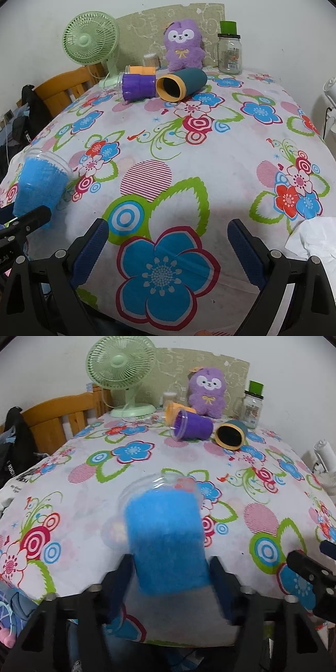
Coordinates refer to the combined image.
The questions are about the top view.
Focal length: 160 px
Is the purple cup @ 139,85 in excess of 38 centimetres from the lens? Return a boolean. false
What's the distance from my viewpoint to the dark teal cup @ 181,82? approximately 26.3 centimetres
How far off is the desk @ 220,155 from whoever took this picture? approximately 18.4 centimetres
I need to know which of the point at 277,182 and the purple plush toy @ 183,44 is farther from the camera. the purple plush toy @ 183,44
Is the point at 96,69 or is the point at 129,280 the farther one from the camera? the point at 96,69
Which one is deeper in the image, the point at 94,239 or the orange cup @ 140,69? the orange cup @ 140,69
Is the point at 255,101 further away from the camera than the point at 192,254? Return a boolean. true
How far off is the point at 42,252 from whoever took this picture? approximately 12.4 centimetres
